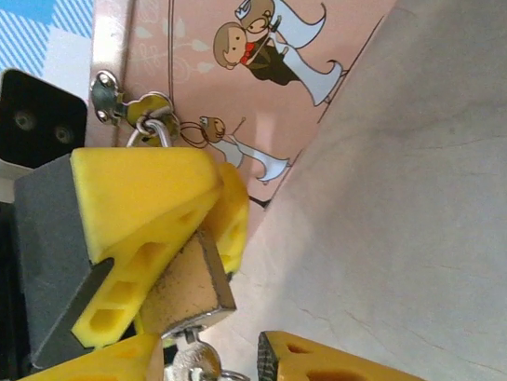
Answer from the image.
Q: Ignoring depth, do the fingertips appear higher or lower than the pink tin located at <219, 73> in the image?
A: Lower
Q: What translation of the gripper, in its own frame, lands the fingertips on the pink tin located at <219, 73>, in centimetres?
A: Right: 0.3 cm, then up: 6.2 cm, then forward: 5.1 cm
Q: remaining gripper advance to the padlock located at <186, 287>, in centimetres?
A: 1.2 cm
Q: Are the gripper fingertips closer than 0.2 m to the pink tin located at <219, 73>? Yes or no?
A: Yes
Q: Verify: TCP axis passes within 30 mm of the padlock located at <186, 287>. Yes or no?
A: Yes
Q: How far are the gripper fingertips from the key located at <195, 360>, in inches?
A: 0.2 in
